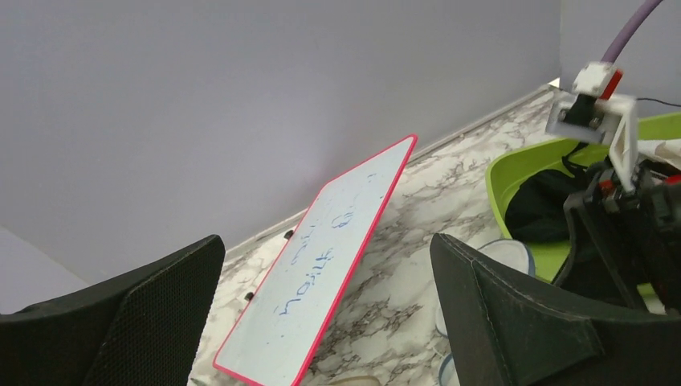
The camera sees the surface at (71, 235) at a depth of 27 inches.
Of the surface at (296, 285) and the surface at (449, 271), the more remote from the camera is the surface at (296, 285).
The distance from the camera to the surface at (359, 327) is 22 inches.
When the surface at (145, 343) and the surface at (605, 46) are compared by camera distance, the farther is the surface at (605, 46).
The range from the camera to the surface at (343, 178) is 28 inches.
